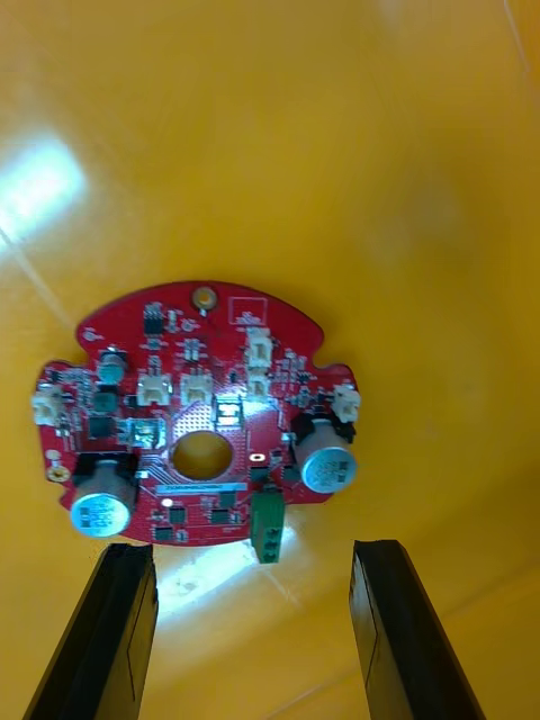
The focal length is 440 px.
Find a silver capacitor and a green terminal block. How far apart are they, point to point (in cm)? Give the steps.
Silver capacitor: at (323, 461), depth ≈ 12.0 cm
Green terminal block: at (267, 511), depth ≈ 13.6 cm
Offset across the image ≈ 2.4 cm
Depth offset = 13.6 - 12.0 = 1.6 cm
Straight-line distance = √(offset across the image² + depth offset²) = √(2.4² + 1.6²) = 2.9 cm
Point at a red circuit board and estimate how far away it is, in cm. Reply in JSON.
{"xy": [218, 343], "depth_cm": 11.9}
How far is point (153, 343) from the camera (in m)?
0.12
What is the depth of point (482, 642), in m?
0.16
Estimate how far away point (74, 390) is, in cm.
12.1
